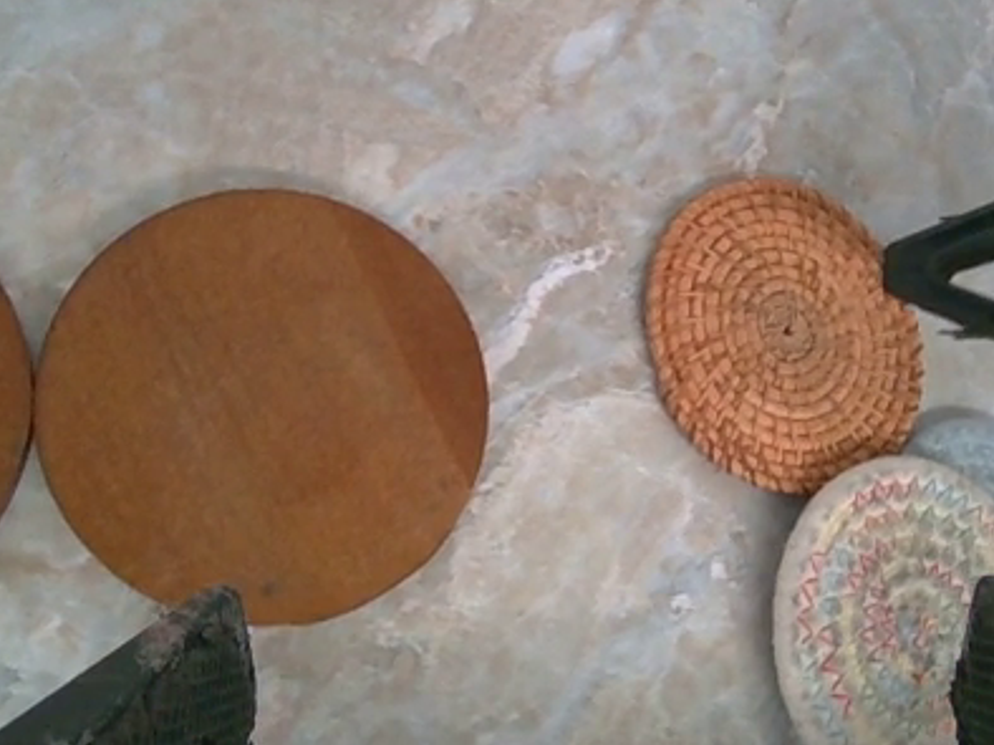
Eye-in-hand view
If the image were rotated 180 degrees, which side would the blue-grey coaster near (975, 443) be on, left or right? Left.
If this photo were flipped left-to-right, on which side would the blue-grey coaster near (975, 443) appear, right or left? Left.
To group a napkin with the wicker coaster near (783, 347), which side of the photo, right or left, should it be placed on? Right.
